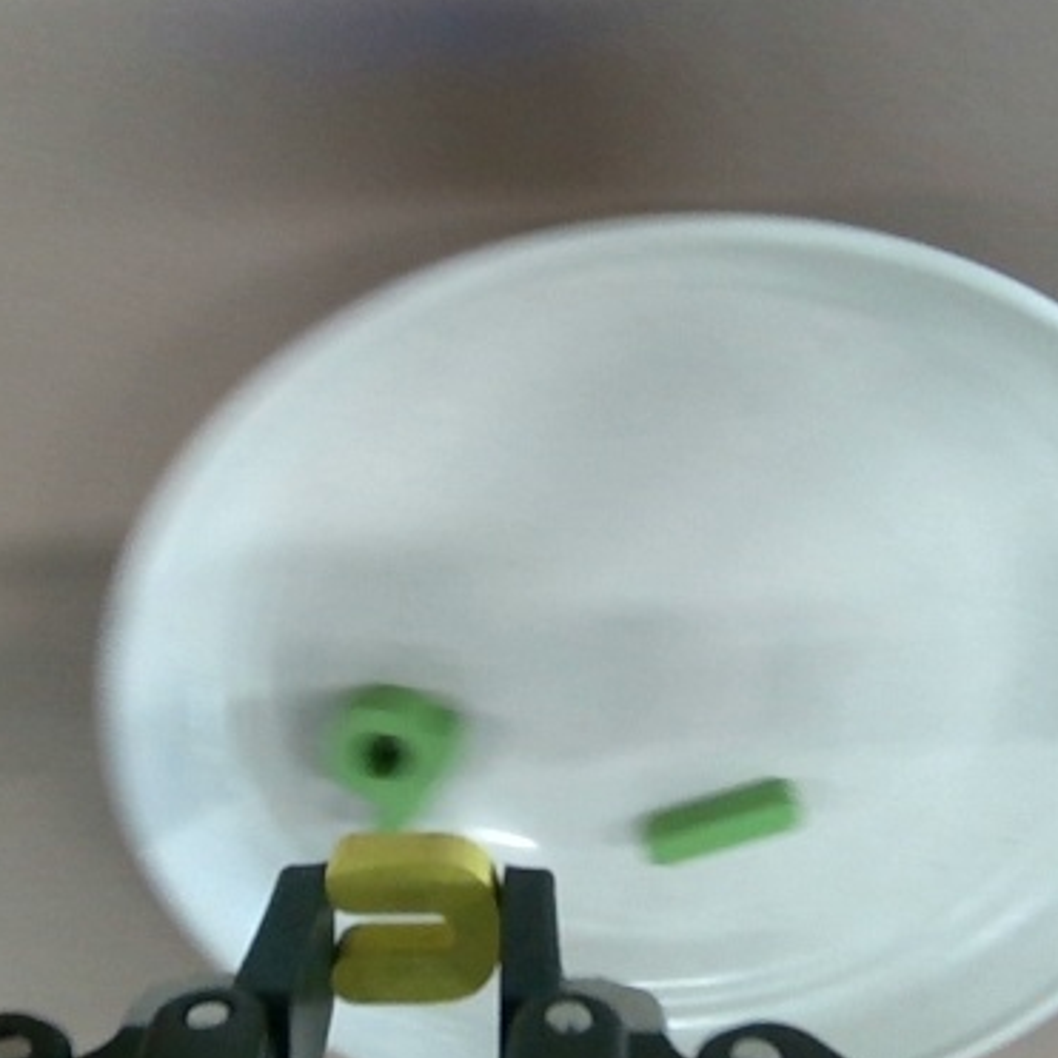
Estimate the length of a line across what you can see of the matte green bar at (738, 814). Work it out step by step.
True size ≈ 3.0 cm
Edges: (649, 842), (794, 798)
Size in the image = √((794 - 649)² + (842 - 798)²) = 152 px
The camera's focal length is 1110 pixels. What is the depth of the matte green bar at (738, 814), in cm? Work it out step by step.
Depth = focal length × true size / size in the image = 1110 × 3.0 / 152 = 21.9 cm
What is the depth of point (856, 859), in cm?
22.6
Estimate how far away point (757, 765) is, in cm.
21.7
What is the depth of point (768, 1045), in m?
0.109
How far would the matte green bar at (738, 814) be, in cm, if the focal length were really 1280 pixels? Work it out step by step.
Depth = focal length × true size / size in the image = 1280 × 3.0 / 152 = 25.3 cm
